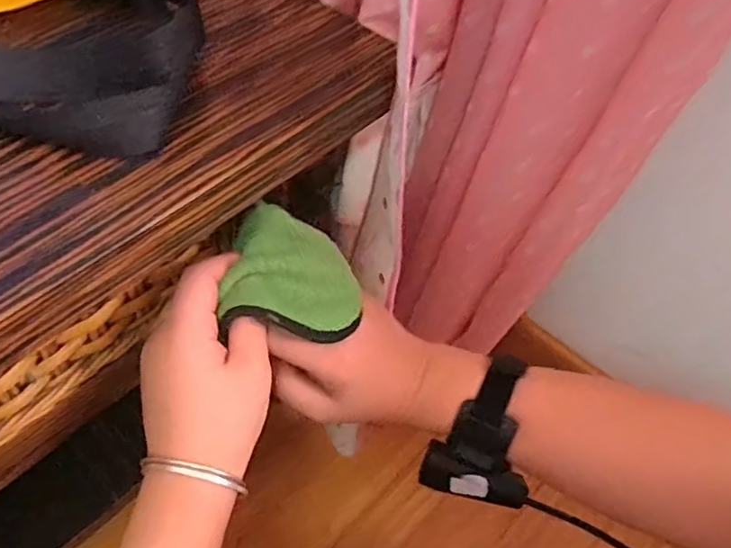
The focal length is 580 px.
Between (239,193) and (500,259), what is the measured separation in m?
0.266

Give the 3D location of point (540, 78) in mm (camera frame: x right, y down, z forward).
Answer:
(101, -114, 378)

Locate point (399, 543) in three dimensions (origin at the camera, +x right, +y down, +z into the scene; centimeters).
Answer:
(3.4, 29.3, 61.6)

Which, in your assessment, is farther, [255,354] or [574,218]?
[574,218]

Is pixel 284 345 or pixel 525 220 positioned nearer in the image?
pixel 284 345

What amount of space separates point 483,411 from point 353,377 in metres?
0.083

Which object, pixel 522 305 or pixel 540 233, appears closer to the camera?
pixel 540 233

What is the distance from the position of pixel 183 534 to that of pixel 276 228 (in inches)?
6.92

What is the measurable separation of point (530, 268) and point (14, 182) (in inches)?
15.36

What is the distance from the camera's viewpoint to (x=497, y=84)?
39.0 centimetres

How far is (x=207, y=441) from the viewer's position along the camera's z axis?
292 mm

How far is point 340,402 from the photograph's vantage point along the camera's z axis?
367 millimetres

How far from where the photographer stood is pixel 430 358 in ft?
1.280

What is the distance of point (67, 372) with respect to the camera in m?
0.327

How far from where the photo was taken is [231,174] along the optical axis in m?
0.300

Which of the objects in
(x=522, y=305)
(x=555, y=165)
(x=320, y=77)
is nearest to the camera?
(x=320, y=77)

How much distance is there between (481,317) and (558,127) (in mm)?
213

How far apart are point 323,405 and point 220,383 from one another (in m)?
0.085

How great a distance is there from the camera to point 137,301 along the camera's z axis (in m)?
0.348

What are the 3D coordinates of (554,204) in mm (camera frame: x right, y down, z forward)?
(132, -47, 450)

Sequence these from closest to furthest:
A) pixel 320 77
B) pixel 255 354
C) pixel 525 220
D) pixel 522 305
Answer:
pixel 255 354 → pixel 320 77 → pixel 525 220 → pixel 522 305

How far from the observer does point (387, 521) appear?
2.040ft

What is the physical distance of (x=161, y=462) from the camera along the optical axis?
0.288 m
